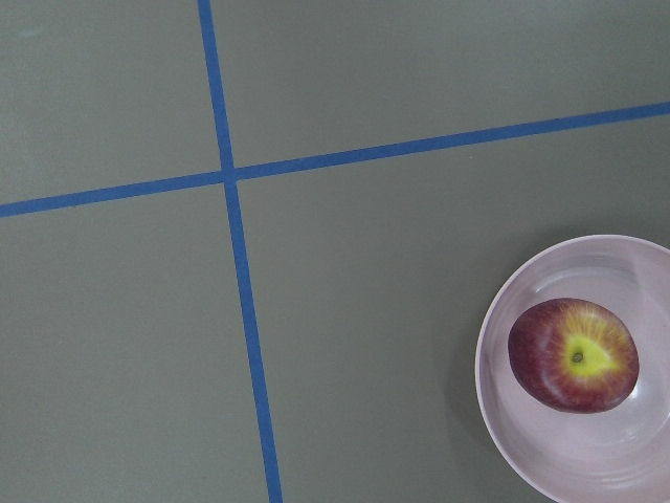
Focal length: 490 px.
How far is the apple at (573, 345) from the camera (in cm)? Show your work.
Physical size ≈ 7.1 cm
Edge pixels: (573, 299), (573, 411)
Size in the image = 411 − 299 = 112 px
Depth = focal length × physical size / size in the image = 490 × 7.1 / 112 = 31.1 cm
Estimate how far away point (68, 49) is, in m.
0.393
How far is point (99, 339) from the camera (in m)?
0.375
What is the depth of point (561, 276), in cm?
37.3
